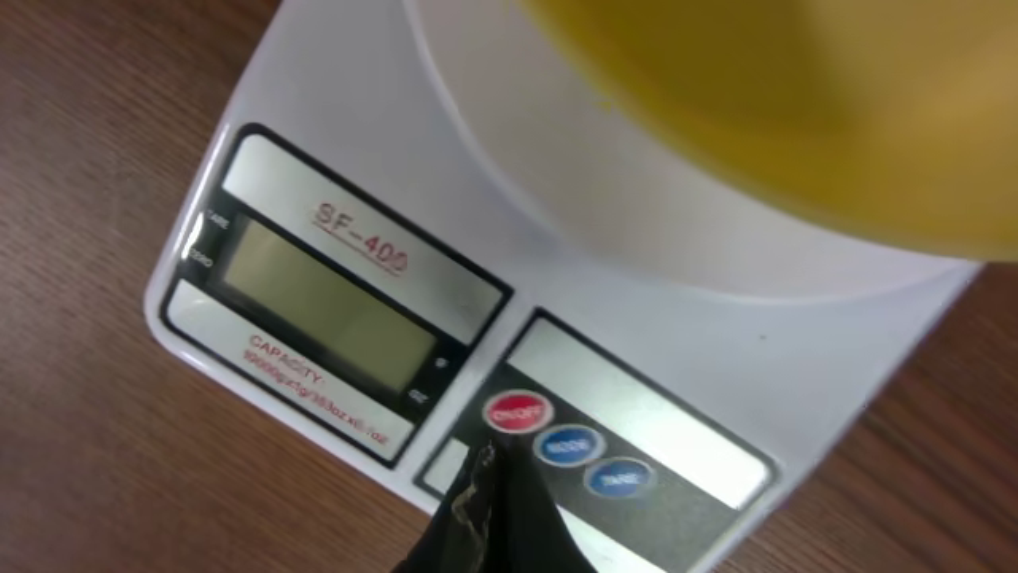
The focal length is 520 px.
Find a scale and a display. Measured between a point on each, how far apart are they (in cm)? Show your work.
Scale: at (390, 304), depth ≈ 11.7 cm
Display: at (274, 272), depth ≈ 11.9 cm
Offset across the image ≈ 2.8 cm
Depth offset = 11.9 − 11.7 = 0.2 cm
Straight-line distance = √(offset across the image² + depth offset²) = √(2.8² + 0.2²) = 2.8 cm
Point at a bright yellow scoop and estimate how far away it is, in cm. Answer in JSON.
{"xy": [839, 101], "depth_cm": 8.4}
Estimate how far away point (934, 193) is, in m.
0.063
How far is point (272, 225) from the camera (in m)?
0.116
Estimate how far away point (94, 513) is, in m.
0.150
